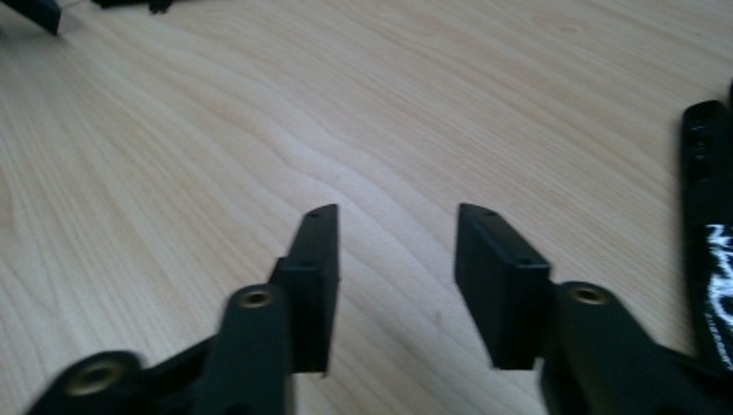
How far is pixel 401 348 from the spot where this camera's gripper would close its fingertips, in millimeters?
50

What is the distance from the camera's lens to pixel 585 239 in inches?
6.21

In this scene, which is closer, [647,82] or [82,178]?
[82,178]

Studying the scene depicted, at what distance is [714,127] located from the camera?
0.174m

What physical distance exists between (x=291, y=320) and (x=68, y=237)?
140 mm

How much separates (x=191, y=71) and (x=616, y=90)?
0.239m

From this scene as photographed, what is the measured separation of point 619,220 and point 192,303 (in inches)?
7.10

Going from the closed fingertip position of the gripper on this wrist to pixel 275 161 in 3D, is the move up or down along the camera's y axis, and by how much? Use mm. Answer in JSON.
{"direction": "up", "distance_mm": 28}

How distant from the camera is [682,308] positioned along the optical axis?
0.142 metres

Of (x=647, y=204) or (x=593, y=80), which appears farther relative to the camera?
(x=593, y=80)

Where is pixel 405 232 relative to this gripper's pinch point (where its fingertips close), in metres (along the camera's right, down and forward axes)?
(0.008, 0.004, 0.047)

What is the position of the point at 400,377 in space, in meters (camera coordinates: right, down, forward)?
(0.012, 0.059, 0.129)

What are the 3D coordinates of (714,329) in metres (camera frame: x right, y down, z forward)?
(0.121, 0.042, 0.129)

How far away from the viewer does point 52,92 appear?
205 mm

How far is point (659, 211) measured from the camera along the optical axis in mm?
165

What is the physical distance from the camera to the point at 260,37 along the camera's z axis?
0.760ft

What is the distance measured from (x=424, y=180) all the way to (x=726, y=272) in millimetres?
117

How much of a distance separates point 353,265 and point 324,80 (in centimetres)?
11.3

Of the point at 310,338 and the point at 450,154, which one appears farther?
the point at 450,154

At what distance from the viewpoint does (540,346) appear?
0.246ft

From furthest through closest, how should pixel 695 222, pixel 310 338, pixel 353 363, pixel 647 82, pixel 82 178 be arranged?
pixel 647 82 → pixel 82 178 → pixel 695 222 → pixel 353 363 → pixel 310 338

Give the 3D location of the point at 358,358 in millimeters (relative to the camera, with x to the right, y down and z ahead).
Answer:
(-3, 54, 133)

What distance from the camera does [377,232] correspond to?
0.523 feet

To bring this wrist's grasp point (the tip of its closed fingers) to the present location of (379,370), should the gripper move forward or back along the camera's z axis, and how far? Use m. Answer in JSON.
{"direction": "forward", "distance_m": 0.018}

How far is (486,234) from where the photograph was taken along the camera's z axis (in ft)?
0.272

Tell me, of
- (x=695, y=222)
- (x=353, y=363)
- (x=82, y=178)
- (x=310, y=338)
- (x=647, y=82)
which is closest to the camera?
(x=310, y=338)

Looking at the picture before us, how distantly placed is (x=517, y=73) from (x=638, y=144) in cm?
7.2
